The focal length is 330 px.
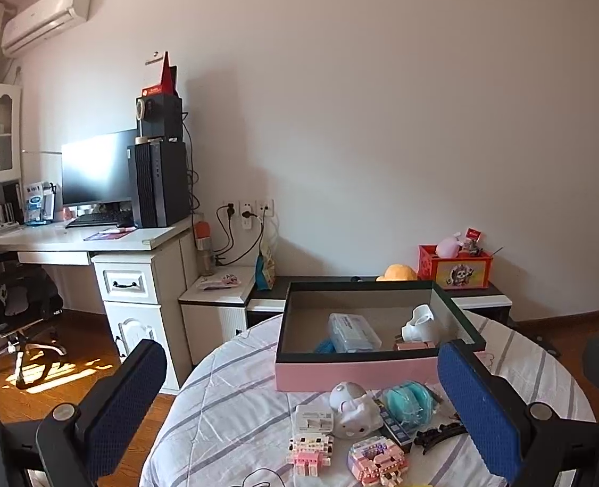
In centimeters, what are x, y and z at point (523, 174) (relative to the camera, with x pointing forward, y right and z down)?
(144.9, 121.6, -37.8)

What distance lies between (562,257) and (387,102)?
1410 millimetres

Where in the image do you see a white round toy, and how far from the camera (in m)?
(352,411), 0.299 m

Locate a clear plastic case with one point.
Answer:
[354, 332]

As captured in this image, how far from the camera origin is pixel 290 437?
309mm

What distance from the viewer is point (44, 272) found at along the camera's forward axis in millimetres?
1421

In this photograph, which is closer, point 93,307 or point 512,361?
point 512,361

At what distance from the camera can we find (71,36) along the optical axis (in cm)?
141.5

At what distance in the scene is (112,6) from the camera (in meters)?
1.36

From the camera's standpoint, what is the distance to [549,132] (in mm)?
1378

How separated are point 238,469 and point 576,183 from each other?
2.15m

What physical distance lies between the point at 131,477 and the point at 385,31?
220.8 centimetres

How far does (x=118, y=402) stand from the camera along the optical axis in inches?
2.84

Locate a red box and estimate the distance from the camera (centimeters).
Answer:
(455,267), 137.5 centimeters

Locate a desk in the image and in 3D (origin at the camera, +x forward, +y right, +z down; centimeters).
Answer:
(94, 243), at (113.1, -81.9, -0.2)

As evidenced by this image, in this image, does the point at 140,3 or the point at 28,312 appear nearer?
the point at 28,312

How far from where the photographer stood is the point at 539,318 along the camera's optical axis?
1630 mm

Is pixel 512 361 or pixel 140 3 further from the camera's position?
pixel 140 3

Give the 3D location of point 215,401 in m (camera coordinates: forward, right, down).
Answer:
(0.362, -0.104, 0.194)

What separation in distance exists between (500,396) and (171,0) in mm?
2052

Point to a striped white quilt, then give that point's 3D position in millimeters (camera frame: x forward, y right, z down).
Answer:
[227,435], at (309, -78, 209)

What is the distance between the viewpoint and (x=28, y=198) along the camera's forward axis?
5.385 feet
